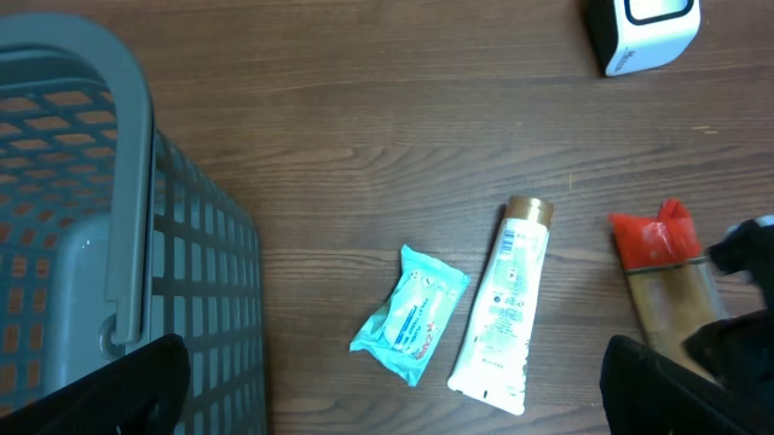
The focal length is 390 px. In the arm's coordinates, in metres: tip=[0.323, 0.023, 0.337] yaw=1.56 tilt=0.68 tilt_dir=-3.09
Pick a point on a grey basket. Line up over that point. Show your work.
Grey basket: pixel (130, 267)
Where the gripper would land: (401, 320)
Error right in the image ≈ -0.114 m
Error up in the image ≈ 0.028 m
Image right, in the arm's axes = (cos(yaw), sin(yaw)) = (cos(1.56), sin(1.56)) = (0.011, 1.000)
Image up, in the arm's axes = (-sin(yaw), cos(yaw)) = (-1.000, 0.011)
Move = error right × image right + error up × image up = -0.114 × (0.011, 1.000) + 0.028 × (-1.000, 0.011) = (-0.029, -0.114) m
Goal = tip + move = (0.323, 0.023) + (-0.029, -0.114) = (0.294, -0.091) m
Distance to move = √((-0.029)² + (-0.114)²) = 0.118 m
Already lined up (within 0.02 m)? 0.118 ≥ 0.02, so no
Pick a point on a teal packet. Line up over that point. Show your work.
Teal packet: pixel (399, 334)
Where the gripper would land: (401, 320)
Error right in the image ≈ -0.002 m
Error up in the image ≈ -0.013 m
Image right, in the arm's axes = (cos(yaw), sin(yaw)) = (cos(1.56), sin(1.56)) = (0.011, 1.000)
Image up, in the arm's axes = (-sin(yaw), cos(yaw)) = (-1.000, 0.011)
Move = error right × image right + error up × image up = -0.002 × (0.011, 1.000) + (-0.013) × (-1.000, 0.011) = (0.013, -0.002) m
Goal = tip + move = (0.323, 0.023) + (0.013, -0.002) = (0.336, 0.021) m
Distance to move = √(0.013² + (-0.002)²) = 0.013 m
Already lined up (within 0.02 m)? 0.013 < 0.02, so yes
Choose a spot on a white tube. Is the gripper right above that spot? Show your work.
White tube: pixel (490, 367)
Where the gripper would land: (401, 320)
Error right in the image ≈ 0.088 m
Error up in the image ≈ -0.045 m
Image right, in the arm's axes = (cos(yaw), sin(yaw)) = (cos(1.56), sin(1.56)) = (0.011, 1.000)
Image up, in the arm's axes = (-sin(yaw), cos(yaw)) = (-1.000, 0.011)
Move = error right × image right + error up × image up = 0.088 × (0.011, 1.000) + (-0.045) × (-1.000, 0.011) = (0.046, 0.088) m
Goal = tip + move = (0.323, 0.023) + (0.046, 0.088) = (0.369, 0.111) m
Distance to move = √(0.046² + 0.088²) = 0.099 m
Lined up (within 0.02 m)? 0.099 ≥ 0.02, so no
